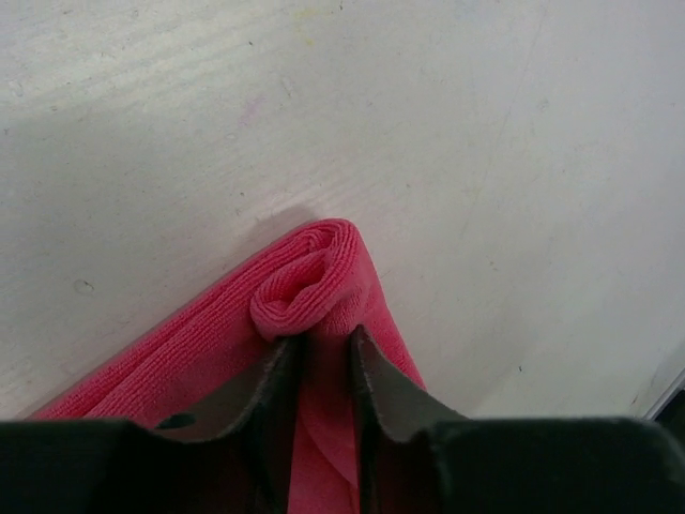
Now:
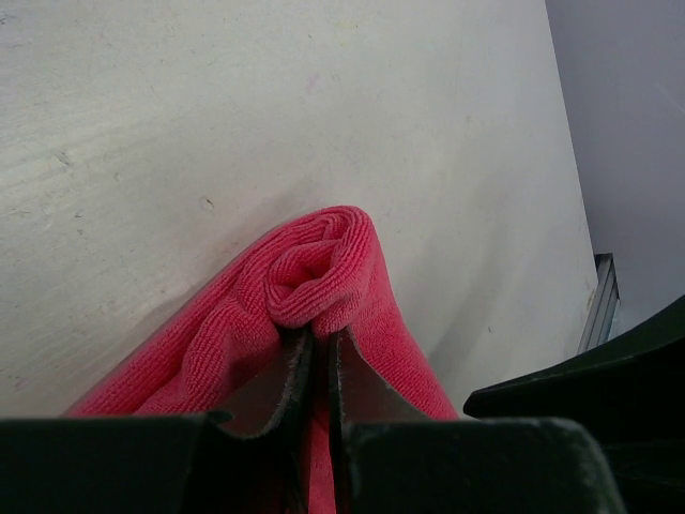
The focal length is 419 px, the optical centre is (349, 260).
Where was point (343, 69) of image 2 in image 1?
[307, 78]
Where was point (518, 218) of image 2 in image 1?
[610, 228]
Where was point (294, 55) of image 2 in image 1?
[222, 76]
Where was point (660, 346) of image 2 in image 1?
out of view
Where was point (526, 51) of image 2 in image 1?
out of view
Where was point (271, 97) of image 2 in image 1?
[180, 144]
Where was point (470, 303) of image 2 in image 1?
[492, 343]
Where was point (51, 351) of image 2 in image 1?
out of view
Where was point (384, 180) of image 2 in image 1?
[366, 216]
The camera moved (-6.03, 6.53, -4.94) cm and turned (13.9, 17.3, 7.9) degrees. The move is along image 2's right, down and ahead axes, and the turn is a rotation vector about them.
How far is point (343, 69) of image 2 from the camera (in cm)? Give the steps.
In image 1: (307, 78)
Lens distortion: small
Without the rotation = (307, 78) rotated by (-13.9, -17.3, -7.9) degrees = (160, 196)
Disparity in x = 160 − 343 = -183 px
Pixels from centre = 160 − 349 = -189 px
Depth = (focal length × move right − pixels from centre × move ahead) ÷ disparity = (419 × (-6.03) − (-189) × (-4.94)) ÷ (-183) = (-2526.57 − 933.66) ÷ (-183) = -3460.23 ÷ (-183) = 18.9 cm
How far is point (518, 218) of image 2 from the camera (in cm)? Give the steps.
In image 1: (610, 228)
Lens distortion: small
Without the rotation = (610, 228) rotated by (-13.9, -17.3, -7.9) degrees = (459, 305)
Disparity in y = 305 − 218 = 87 px
Pixels from centre = 305 − 260 = 45 px
Depth = (focal length × move down − pixels from centre × move ahead) ÷ disparity = (419 × 6.53 − 45 × (-4.94)) ÷ 87 = (2736.07 − (-222.3)) ÷ 87 = 2958.37 ÷ 87 = 34.0 cm
